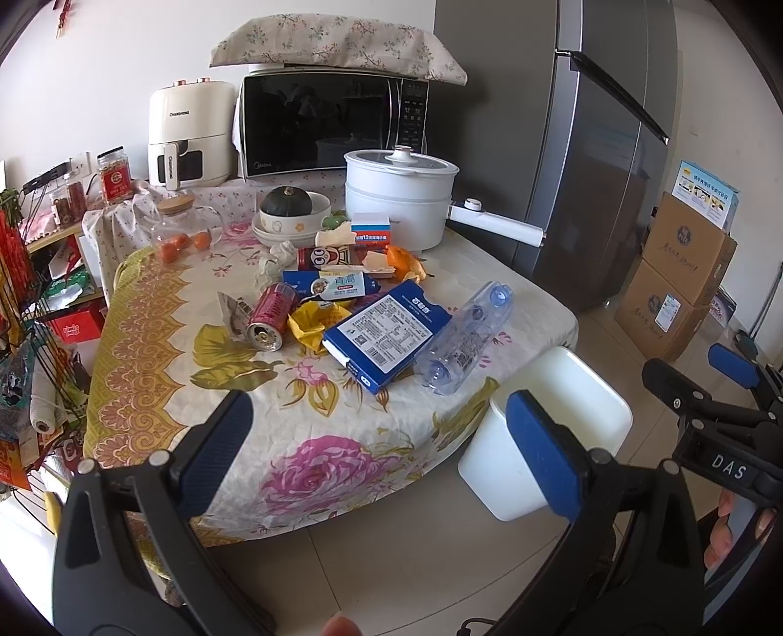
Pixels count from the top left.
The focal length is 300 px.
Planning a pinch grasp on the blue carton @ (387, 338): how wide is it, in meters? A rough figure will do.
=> About 0.09 meters.
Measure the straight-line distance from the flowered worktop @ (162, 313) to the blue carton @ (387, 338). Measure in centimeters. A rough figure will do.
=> About 36 centimeters.
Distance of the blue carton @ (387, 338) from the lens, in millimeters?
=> About 353 millimeters.
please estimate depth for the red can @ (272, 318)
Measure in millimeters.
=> About 346 millimeters.
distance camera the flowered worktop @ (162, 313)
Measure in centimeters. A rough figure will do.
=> About 39 centimeters.
